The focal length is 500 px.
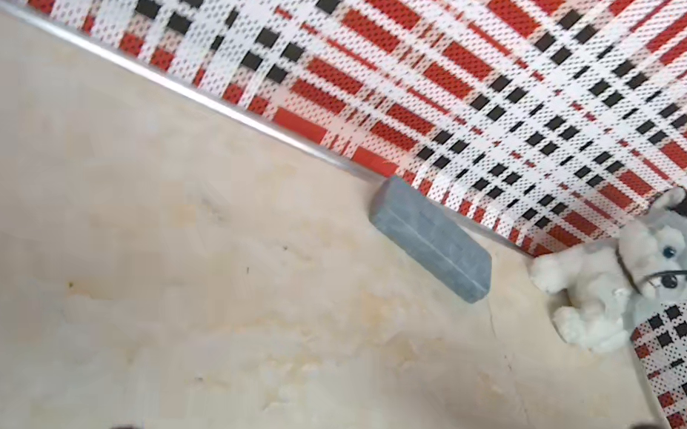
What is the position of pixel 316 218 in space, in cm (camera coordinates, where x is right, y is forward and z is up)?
(-2.4, 51.5, -0.2)

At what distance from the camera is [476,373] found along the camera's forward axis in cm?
53.1

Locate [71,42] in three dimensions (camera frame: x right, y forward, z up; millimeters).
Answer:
(-241, 457, 146)

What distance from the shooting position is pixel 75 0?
0.479 meters

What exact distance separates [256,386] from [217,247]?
110 mm

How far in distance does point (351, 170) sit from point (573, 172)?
338mm

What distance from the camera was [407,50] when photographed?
1.775 feet

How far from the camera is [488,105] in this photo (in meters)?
0.607

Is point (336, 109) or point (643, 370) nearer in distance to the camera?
point (336, 109)

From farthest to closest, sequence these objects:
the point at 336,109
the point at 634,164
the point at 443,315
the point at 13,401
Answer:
the point at 634,164 > the point at 336,109 > the point at 443,315 > the point at 13,401

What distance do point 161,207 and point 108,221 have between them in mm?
43

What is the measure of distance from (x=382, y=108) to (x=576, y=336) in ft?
1.271

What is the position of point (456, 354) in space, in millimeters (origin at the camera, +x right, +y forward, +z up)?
(120, 529, -135)

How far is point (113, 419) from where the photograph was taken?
1.037 feet

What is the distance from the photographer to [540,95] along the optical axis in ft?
1.961

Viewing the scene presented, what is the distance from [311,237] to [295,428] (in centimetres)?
17.1

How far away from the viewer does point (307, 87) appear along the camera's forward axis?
1.881 feet

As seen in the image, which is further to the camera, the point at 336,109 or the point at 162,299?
the point at 336,109

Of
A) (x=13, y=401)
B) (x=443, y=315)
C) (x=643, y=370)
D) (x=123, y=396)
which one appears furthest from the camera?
(x=643, y=370)

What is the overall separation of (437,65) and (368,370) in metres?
0.320

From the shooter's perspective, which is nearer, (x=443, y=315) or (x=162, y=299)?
(x=162, y=299)

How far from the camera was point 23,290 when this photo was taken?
1.065ft

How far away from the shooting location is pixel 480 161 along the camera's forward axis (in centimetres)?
68.3
